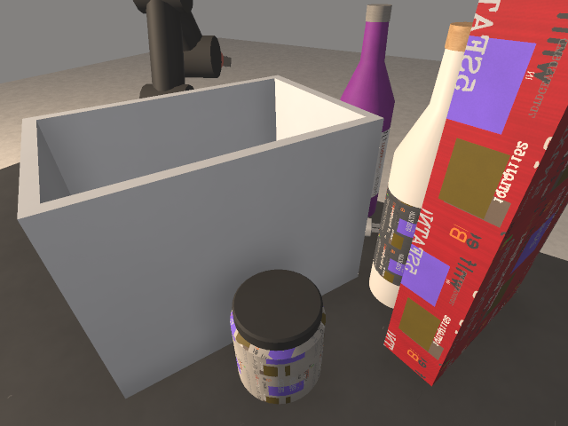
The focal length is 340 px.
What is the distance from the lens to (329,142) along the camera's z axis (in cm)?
30.2

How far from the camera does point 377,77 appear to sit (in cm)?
43.9

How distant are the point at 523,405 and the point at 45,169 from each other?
1.575ft

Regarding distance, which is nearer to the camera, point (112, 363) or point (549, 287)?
point (112, 363)

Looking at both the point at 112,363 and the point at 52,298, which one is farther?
the point at 52,298

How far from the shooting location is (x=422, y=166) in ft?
0.993

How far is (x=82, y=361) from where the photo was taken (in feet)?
1.181

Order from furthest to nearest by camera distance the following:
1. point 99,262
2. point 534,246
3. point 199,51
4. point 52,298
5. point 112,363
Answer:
point 199,51 > point 52,298 > point 534,246 > point 112,363 > point 99,262

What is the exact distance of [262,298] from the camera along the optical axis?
29.7 centimetres

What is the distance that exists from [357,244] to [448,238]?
16.4 cm

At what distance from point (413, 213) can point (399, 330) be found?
0.392 ft

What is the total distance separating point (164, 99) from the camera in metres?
0.389

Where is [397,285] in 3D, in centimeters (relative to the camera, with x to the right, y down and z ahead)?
(13.1, 8.4, 38.7)

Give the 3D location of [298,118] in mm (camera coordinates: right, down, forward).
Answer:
(19, -122, 431)

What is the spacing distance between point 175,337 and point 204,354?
0.053 m

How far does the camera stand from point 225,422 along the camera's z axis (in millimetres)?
310

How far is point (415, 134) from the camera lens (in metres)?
0.308
